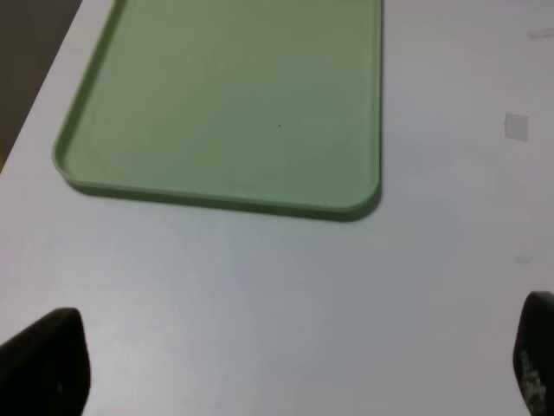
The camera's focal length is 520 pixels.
At what distance from the camera does the spot at pixel x=473, y=295 appear? Answer: Approximately 38.1 cm.
The spot at pixel x=433, y=237 and the spot at pixel x=365, y=124: distance? Answer: Approximately 11.9 cm.
Under 100 cm from the camera, the spot at pixel x=365, y=124? Answer: Yes.
What's the camera's distance to the spot at pixel x=433, y=237? Answer: Approximately 40.6 cm.
